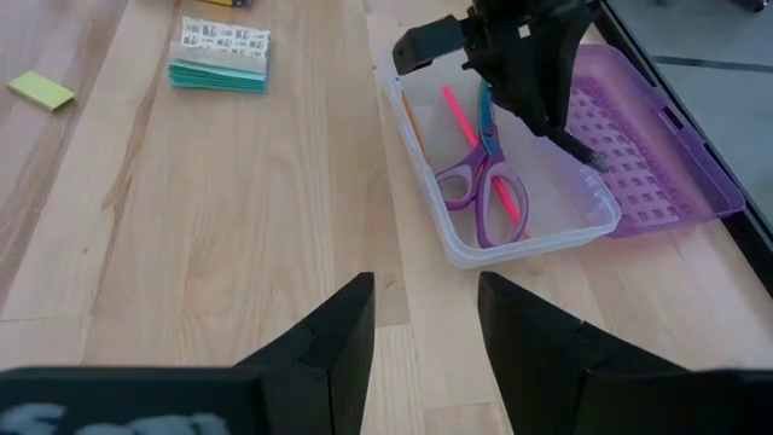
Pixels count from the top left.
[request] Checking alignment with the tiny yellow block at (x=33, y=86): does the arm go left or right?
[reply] From what I can see, left.
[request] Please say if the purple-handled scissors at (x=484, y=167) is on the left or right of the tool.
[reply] From what I can see, right.
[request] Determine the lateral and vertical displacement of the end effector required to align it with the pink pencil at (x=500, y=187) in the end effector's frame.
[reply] It's 0.077m to the right and 0.030m down in the gripper's frame.
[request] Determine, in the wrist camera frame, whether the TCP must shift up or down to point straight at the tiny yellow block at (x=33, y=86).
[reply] Up, in the image.
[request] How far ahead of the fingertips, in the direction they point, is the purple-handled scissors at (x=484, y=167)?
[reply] It's 0.209m.
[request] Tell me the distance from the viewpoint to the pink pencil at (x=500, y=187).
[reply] Around 0.310m.
